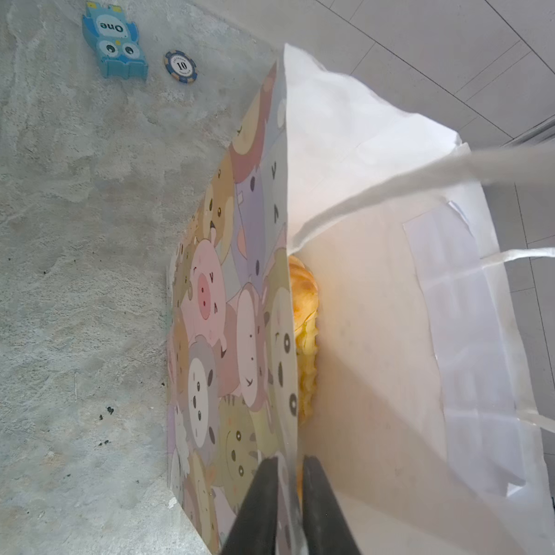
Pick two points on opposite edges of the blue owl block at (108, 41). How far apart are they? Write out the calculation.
True span ≈ 5.3 cm
Edge pixels: (91, 46), (138, 34)
Span in pixels = √((138 − 91)² + (46 − 34)²) = 49 px
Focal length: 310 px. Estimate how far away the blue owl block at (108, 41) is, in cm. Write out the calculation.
Distance = focal length × true span ÷ span in pixels = 310 × 5.3 ÷ 49 = 33.5 cm
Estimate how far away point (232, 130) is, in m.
0.405
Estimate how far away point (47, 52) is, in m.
0.311
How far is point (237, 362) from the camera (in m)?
0.150
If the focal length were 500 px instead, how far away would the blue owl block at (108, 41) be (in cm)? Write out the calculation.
Distance = focal length × true span ÷ span in pixels = 500 × 5.3 ÷ 49 = 54.1 cm
